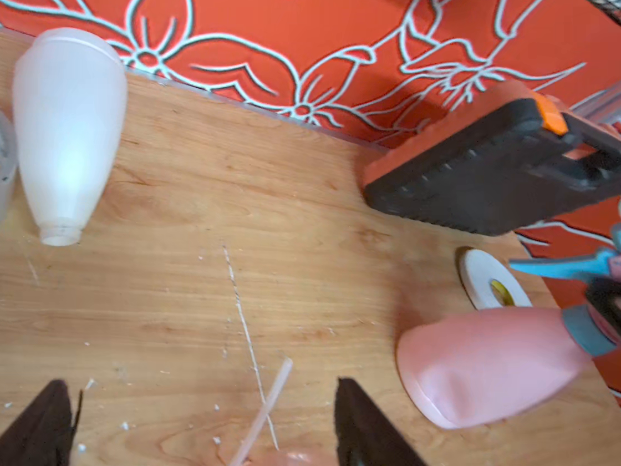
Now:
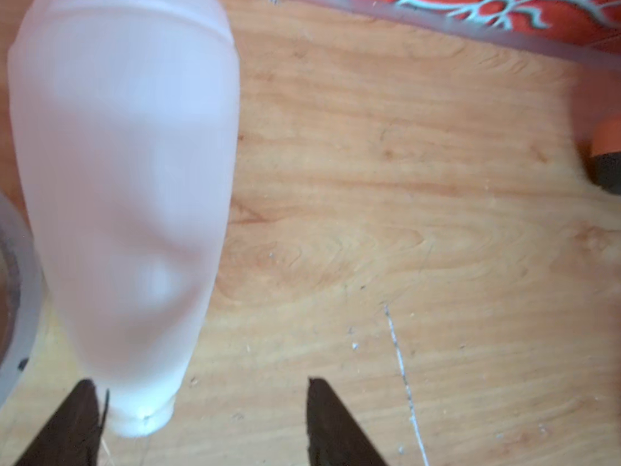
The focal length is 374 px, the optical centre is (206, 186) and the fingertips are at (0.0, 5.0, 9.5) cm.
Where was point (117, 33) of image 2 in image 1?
[69, 50]
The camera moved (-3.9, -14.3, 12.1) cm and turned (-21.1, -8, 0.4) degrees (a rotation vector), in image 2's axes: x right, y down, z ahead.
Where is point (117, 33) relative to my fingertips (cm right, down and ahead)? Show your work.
Match in image 1: (69, 50)
Lens distortion: small, but non-square pixels can throw off triangulation
Estimated depth: about 10.8 cm
Right of the camera: about -2.6 cm
Down from the camera: about -4.2 cm
Offset = (right, down, depth) - fingertips = (-2.6, -4.2, 10.8) - (0.0, 5.0, 9.5) = (-2.6, -9.2, 1.3) cm
Between the fingers? no
